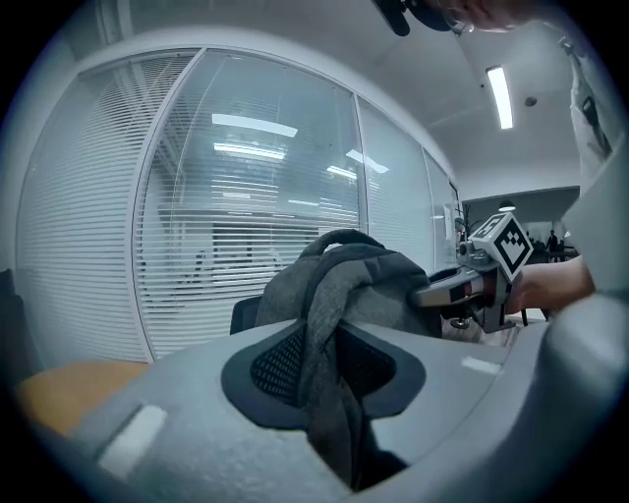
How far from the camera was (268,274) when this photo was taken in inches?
22.11

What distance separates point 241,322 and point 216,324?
169mm

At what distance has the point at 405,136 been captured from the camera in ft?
3.686

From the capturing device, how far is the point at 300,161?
24.54 inches

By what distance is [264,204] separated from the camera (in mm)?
555

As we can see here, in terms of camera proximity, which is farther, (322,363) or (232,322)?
(232,322)

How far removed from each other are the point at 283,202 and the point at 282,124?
1.321 feet

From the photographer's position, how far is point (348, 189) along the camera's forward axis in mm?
756

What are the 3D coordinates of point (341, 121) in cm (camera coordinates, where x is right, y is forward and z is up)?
(16.2, 74.3, 79.2)

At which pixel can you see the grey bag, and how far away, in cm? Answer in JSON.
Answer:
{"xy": [334, 323], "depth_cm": 9.4}

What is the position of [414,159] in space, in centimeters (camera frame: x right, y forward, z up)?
(97.0, 116.8, 88.2)

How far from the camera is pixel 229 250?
49.3 centimetres

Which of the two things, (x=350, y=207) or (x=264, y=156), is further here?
(x=350, y=207)

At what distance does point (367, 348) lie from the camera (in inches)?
2.60

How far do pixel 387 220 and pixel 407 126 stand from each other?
1282mm

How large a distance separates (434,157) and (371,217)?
1817 mm

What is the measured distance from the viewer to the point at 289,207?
1.981ft

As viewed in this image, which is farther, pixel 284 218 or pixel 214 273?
pixel 284 218
